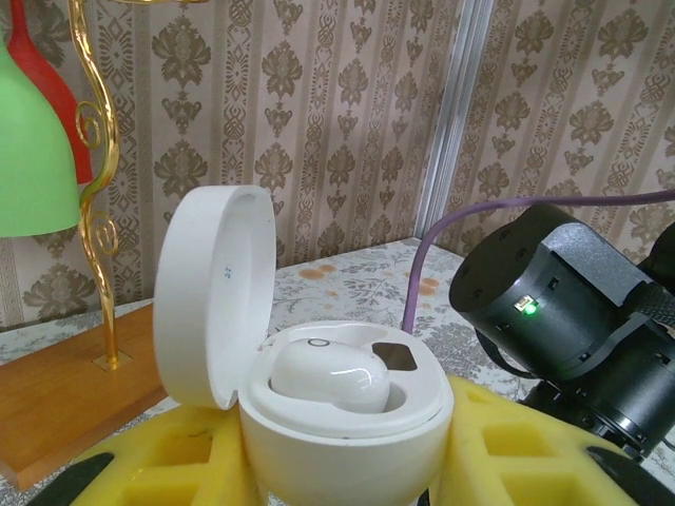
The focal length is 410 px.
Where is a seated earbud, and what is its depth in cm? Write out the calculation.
Pixel: (345, 376)
Opposite edges: (275, 360), (389, 387)
Size in the image = √((389 - 275)² + (387 - 360)²) = 117 px
Real size ≈ 2.1 cm
Depth = focal length · real size / size in the image = 410 · 2.1 / 117 = 7.4 cm
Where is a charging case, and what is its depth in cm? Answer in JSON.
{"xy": [324, 453], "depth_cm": 5.9}
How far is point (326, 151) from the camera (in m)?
0.672
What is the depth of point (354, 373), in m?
0.068
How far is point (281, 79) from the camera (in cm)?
56.5
